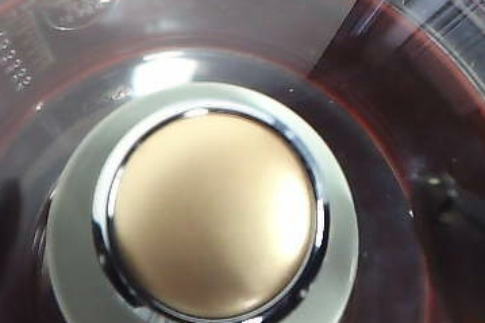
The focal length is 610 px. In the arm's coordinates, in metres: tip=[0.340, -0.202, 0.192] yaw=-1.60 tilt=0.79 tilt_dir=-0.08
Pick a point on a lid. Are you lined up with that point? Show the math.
Lid: at (181, 16)
Spot straight below the gripper: (217, 194)
Offset right in the picture ≈ -0.010 m
Offset up in the picture ≈ 0.083 m
Picture right, in the arm's axes = (cos(yaw), sin(yaw)) = (cos(-1.60), sin(-1.60)) = (-0.029, -1.000)
Picture up, in the arm's axes = (-sin(yaw), cos(yaw)) = (1.000, -0.029)
Move = offset right × picture right + offset up × picture up = -0.010 × (-0.029, -1.000) + 0.083 × (1.000, -0.029) = (0.083, 0.008) m
Goal = tip + move = (0.340, -0.202) + (0.083, 0.008) = (0.423, -0.194) m
Length of the move = √(0.083² + 0.008²) = 0.083 m
Lined up (within 0.02 m)? 0.083 ≥ 0.02, so no
